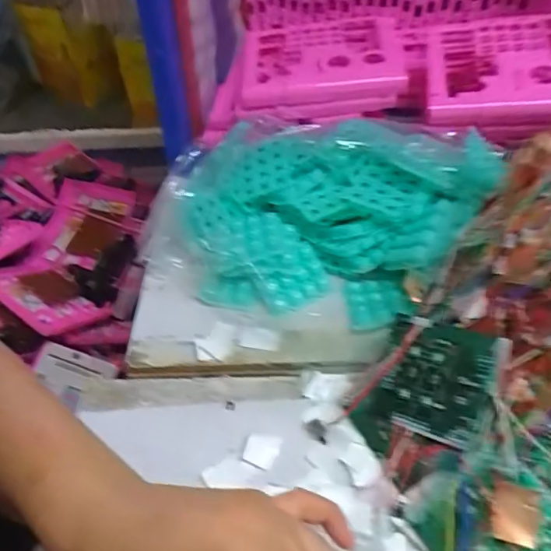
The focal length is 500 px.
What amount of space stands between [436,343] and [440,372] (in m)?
0.02

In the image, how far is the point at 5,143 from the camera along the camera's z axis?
45.13 inches

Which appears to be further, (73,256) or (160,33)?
(73,256)

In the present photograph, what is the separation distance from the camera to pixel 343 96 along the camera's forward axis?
0.49 m

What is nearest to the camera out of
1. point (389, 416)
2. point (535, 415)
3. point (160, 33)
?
point (535, 415)

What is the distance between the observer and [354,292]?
16.20 inches

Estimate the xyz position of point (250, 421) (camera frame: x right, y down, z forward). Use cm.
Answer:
(-1.8, 10.5, 35.8)

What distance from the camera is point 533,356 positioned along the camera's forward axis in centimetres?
30.4

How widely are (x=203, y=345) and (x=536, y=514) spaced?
0.786 ft

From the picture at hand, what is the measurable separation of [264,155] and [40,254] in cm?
55.7

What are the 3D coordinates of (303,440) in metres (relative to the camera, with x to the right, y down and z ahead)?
(0.020, 0.114, 0.343)

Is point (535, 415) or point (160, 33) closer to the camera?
point (535, 415)

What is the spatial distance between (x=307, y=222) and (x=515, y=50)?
263 mm

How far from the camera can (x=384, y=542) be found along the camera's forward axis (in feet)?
0.95

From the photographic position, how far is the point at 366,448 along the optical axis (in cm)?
33.2

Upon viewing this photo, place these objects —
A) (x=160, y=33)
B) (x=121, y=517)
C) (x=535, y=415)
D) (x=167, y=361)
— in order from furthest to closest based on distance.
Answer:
(x=160, y=33) > (x=167, y=361) > (x=535, y=415) > (x=121, y=517)

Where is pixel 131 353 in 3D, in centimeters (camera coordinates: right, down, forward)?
(-11.0, 6.0, 37.9)

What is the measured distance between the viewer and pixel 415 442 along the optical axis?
0.32 m

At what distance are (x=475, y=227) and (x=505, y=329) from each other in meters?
0.07

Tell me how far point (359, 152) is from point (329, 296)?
0.12 m

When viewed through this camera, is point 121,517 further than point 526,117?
No

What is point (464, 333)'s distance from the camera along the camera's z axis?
0.32m

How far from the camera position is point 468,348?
31.3 centimetres
